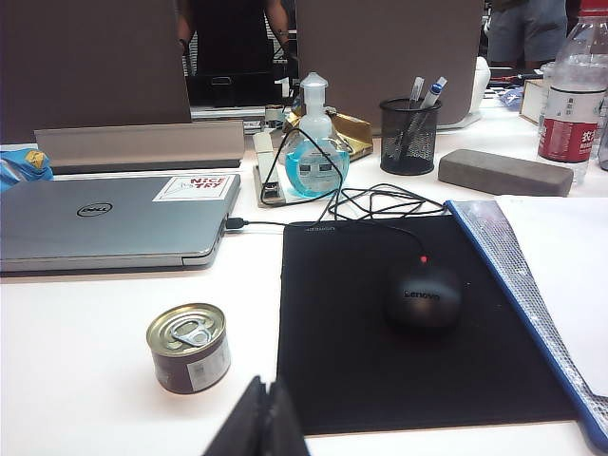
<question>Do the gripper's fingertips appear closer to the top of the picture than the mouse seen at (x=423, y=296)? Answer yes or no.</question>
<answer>No.</answer>
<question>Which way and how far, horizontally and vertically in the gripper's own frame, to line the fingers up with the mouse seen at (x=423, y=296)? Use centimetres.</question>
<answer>The gripper should go 9.2 cm to the right and 13.7 cm down.</answer>
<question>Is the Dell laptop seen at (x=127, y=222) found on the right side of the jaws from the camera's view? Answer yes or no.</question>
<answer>no</answer>
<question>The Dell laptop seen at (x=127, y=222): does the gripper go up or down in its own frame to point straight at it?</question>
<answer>Move the gripper down.</answer>
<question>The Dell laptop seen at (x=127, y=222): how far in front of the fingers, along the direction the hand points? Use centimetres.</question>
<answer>About 35.3 cm.</answer>
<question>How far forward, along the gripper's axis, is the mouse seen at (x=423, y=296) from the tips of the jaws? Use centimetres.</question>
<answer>I'd say 19.4 cm.</answer>
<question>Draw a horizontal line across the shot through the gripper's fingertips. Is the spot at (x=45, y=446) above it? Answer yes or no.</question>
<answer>No.</answer>
